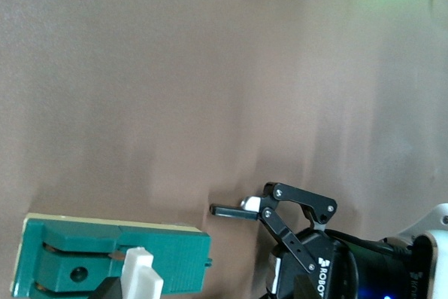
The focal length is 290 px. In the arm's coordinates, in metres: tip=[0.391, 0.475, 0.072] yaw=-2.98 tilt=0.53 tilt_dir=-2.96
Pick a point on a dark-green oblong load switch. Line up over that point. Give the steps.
Dark-green oblong load switch: pixel (66, 254)
Going straight down, the gripper lands at: (178, 254)
Offset right in the picture: about -0.069 m
Offset up in the picture: about 0.018 m
Picture right, in the arm's axes = (cos(yaw), sin(yaw)) = (cos(-2.98), sin(-2.98)) = (-0.987, -0.161)
Picture up, in the arm's axes = (-sin(yaw), cos(yaw)) = (0.161, -0.987)
Move = offset right * picture right + offset up * picture up = -0.069 * (-0.987, -0.161) + 0.018 * (0.161, -0.987) = (0.071, -0.007) m
New position = tip + move = (0.391, 0.475) + (0.071, -0.007) = (0.462, 0.468) m
Distance to move = sqrt(0.071^2 + (-0.007)^2) = 0.071 m
Lined up to begin with (within 0.02 m)? 0.071 >= 0.02, so no
